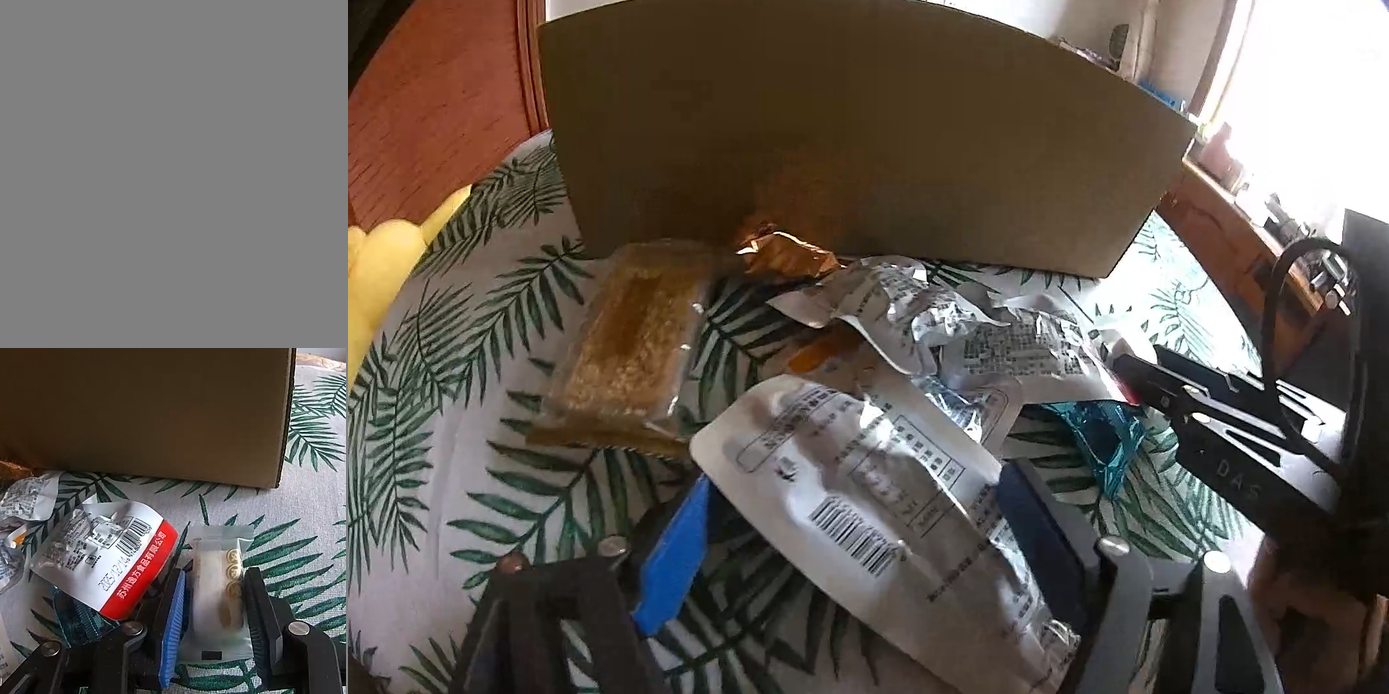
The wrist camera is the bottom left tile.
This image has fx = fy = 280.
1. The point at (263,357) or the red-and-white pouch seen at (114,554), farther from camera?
red-and-white pouch seen at (114,554)
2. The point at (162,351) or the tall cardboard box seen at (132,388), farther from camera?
tall cardboard box seen at (132,388)
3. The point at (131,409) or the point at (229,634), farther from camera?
point at (131,409)
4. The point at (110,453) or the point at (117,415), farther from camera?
point at (110,453)
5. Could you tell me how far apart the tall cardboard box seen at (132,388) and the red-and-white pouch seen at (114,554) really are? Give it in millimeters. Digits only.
83
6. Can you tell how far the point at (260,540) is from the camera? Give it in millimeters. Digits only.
140
